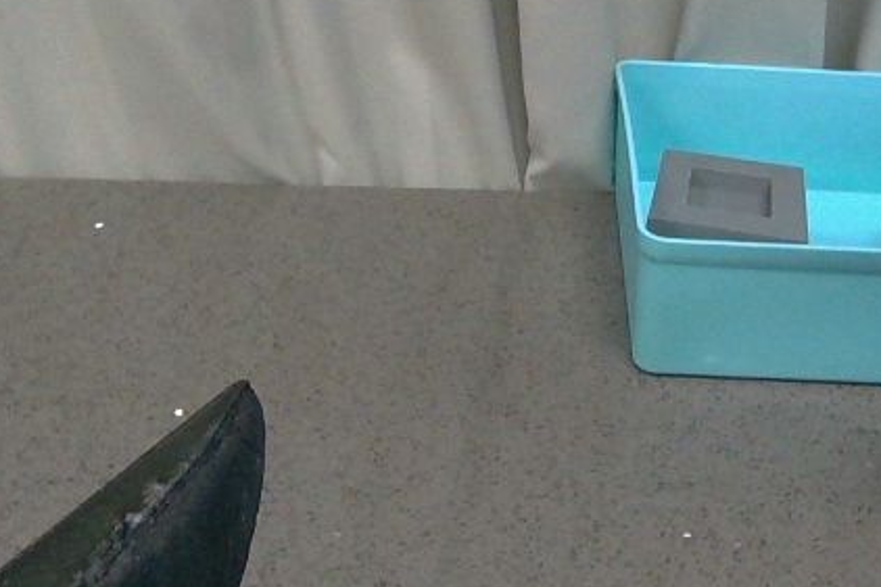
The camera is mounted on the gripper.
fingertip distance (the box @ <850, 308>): 0.383 meters.
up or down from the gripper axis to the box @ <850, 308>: Down.
